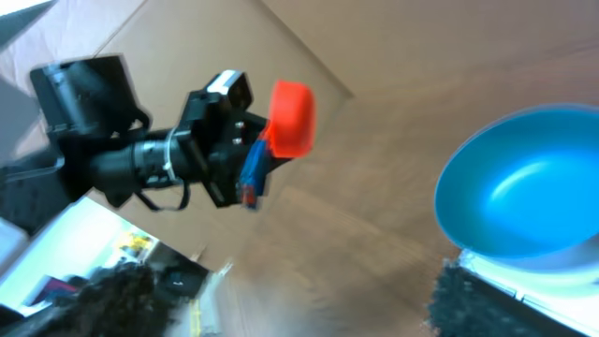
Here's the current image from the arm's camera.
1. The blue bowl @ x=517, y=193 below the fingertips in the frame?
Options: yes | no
no
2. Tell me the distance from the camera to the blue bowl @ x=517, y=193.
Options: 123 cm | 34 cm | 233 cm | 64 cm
34 cm
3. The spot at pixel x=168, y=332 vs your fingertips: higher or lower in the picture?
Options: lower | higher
lower
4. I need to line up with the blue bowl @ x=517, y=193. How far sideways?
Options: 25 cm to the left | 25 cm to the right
25 cm to the right
